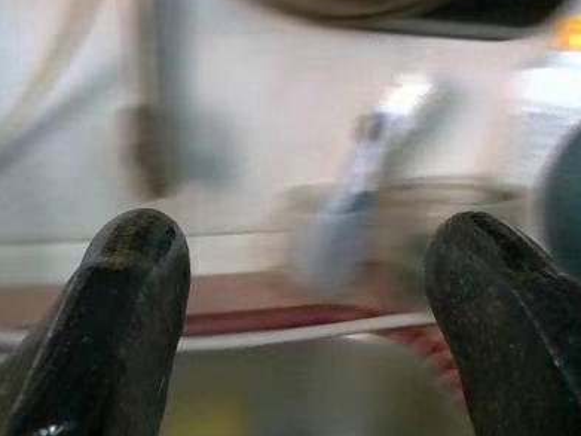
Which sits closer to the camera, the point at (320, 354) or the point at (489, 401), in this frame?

point at (489, 401)

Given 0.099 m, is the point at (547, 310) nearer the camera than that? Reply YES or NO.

YES

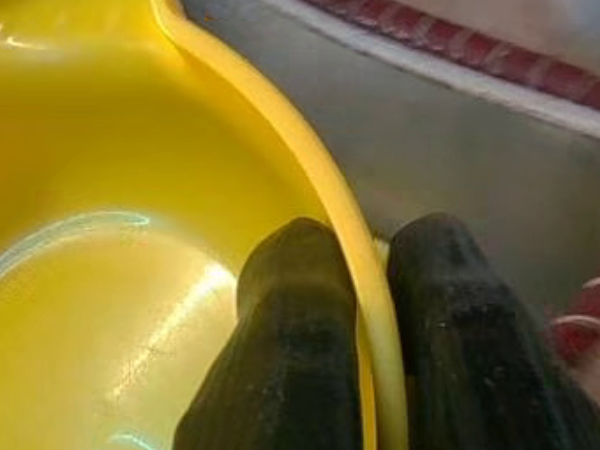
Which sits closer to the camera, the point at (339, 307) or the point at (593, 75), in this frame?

point at (339, 307)

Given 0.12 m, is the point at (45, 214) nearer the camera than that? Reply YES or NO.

NO

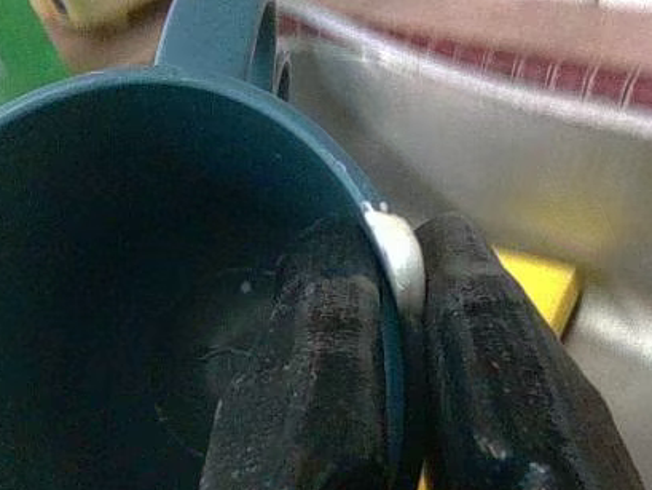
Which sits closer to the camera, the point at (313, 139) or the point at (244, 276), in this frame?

point at (313, 139)

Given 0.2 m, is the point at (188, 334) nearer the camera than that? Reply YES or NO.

YES

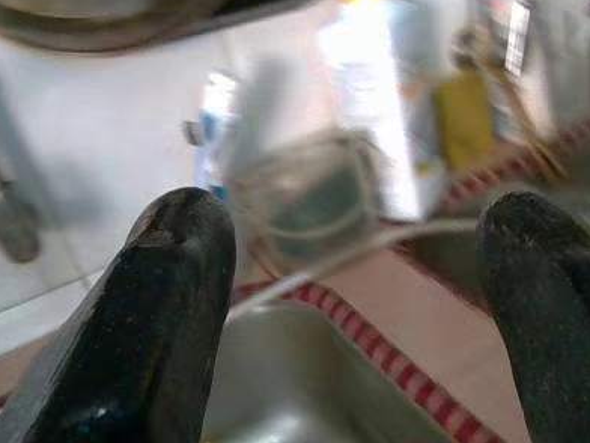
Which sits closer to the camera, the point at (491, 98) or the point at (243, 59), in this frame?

point at (243, 59)

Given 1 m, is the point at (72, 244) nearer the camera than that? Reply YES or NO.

YES

